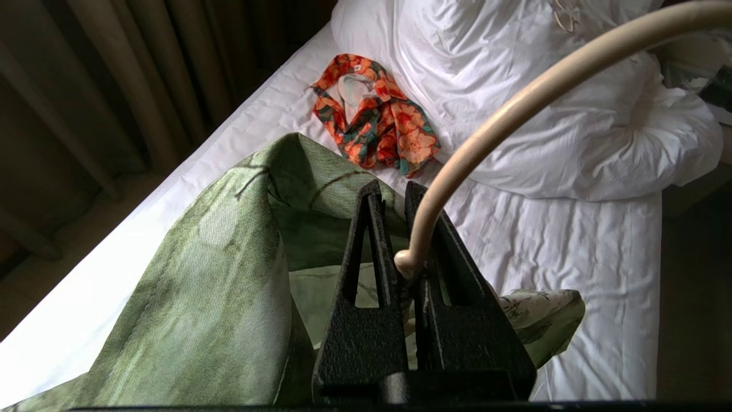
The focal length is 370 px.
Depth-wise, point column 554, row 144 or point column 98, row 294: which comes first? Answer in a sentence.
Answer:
Point column 98, row 294 is nearer.
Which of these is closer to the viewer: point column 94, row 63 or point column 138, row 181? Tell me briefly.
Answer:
Should be point column 94, row 63.
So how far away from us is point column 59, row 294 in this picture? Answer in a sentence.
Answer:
Its depth is about 0.719 meters.
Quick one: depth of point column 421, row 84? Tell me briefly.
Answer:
Roughly 0.961 meters.
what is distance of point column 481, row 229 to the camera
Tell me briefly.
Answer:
Approximately 0.896 meters.
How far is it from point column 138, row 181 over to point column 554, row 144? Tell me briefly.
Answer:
Around 1.691 meters, point to point.
